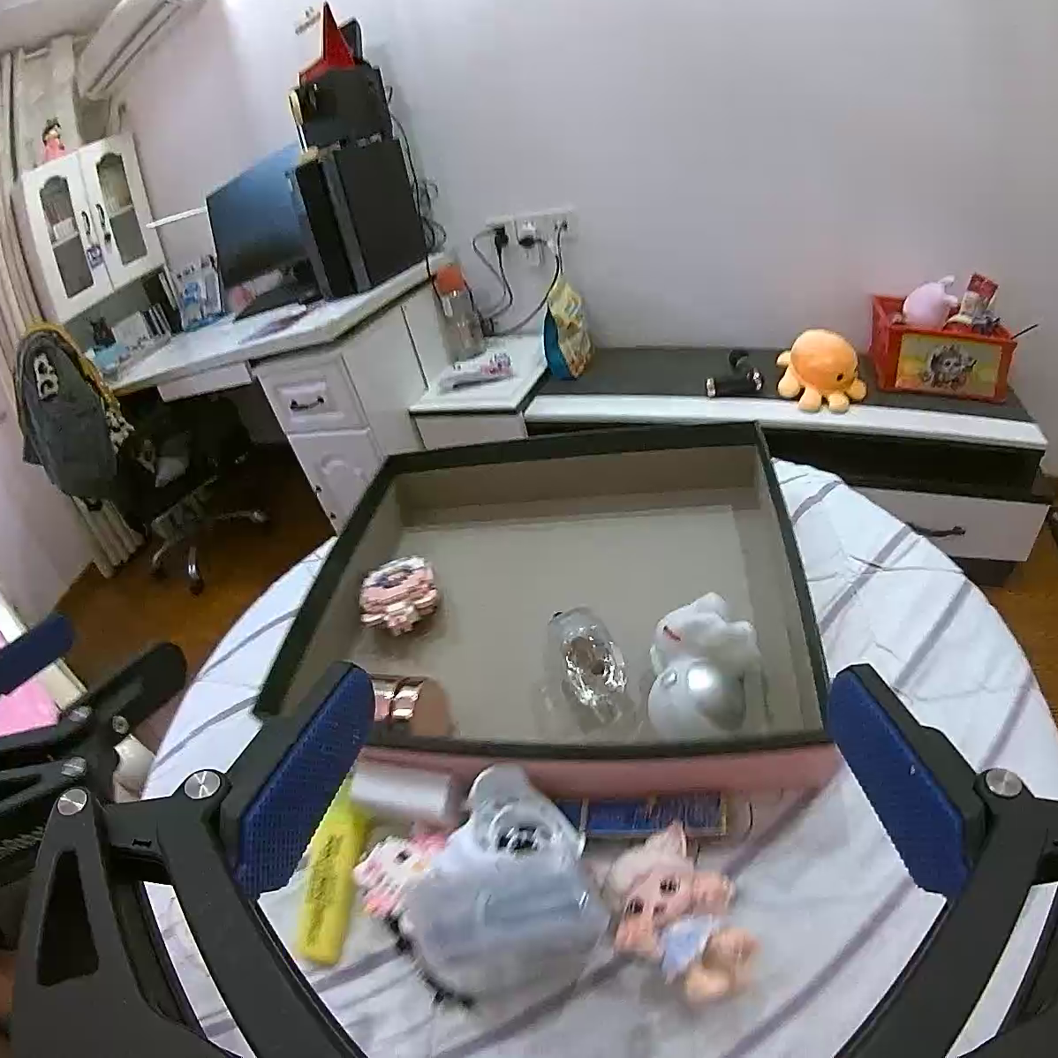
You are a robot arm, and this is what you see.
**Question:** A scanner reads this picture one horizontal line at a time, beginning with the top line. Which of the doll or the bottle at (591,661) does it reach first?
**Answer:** the bottle

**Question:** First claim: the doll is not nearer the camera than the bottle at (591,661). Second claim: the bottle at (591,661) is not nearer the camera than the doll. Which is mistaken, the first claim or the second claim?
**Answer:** the first claim

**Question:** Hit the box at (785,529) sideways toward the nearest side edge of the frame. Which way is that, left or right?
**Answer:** right

